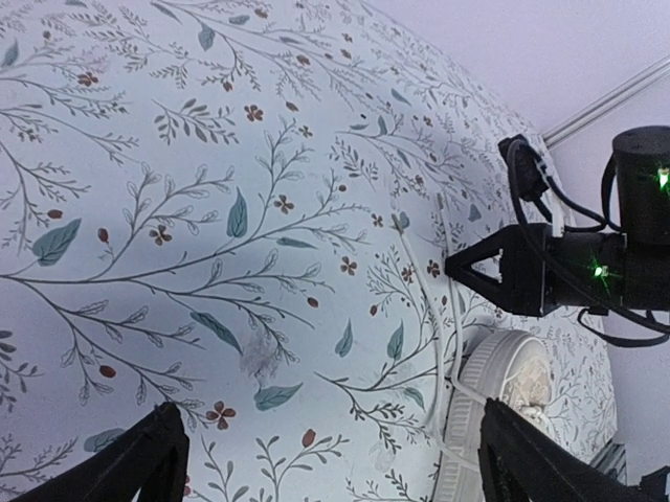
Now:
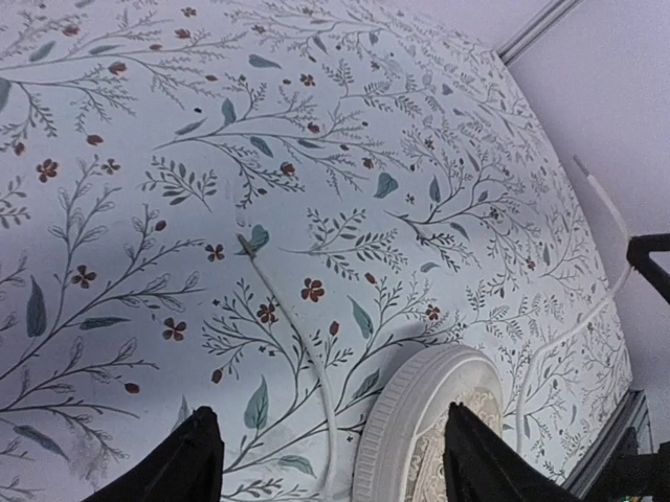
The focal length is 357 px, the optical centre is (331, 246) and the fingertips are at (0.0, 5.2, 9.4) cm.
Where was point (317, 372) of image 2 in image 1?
[433, 327]
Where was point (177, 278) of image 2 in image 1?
[353, 229]
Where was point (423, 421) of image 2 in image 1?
[510, 371]
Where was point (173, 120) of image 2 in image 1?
[347, 116]
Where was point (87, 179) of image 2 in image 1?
[288, 133]
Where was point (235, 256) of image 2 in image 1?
[389, 228]
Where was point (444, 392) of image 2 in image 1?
[522, 354]
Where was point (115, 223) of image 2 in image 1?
[310, 174]
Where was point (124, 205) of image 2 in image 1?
[316, 163]
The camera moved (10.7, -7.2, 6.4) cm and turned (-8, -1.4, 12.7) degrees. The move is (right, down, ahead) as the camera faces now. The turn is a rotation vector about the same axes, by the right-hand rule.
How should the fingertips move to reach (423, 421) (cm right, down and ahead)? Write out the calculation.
In image 1: (510, 371)
Lens distortion: significant, but it mostly cancels in the depth
With the camera's turn undone = (510, 371) rotated by (8, 1.4, -12.7) degrees = (533, 277)
Parallax in y = 277 - 421 = -144 px
Pixels from centre = 277 - 246 = 31 px
Depth = (focal length × move down - pixels from centre × move ahead) / parallax = (357 × (-7.2) - 31 × 6.4) / (-144) = (-2570.4 - 198.4) / (-144) = -2768.8 / (-144) = 19.2 cm
Right of the camera ≈ 5.5 cm
Down from the camera ≈ 10.6 cm
Offset = (right, down, depth) - fingertips = (5.5, 10.6, 19.2) - (0.0, 5.2, 9.4) = (5.5, 5.4, 9.8) cm
Between the fingers? no
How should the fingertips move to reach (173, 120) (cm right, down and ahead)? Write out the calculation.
In image 1: (347, 116)
Lens distortion: too large to triangulate
Depth ≈ 23.3 cm
Right of the camera ≈ -11.6 cm
Down from the camera ≈ -9.2 cm
Offset = (right, down, depth) - fingertips = (-11.6, -9.2, 23.3) - (0.0, 5.2, 9.4) = (-11.6, -14.4, 13.9) cm
Between the fingers? no
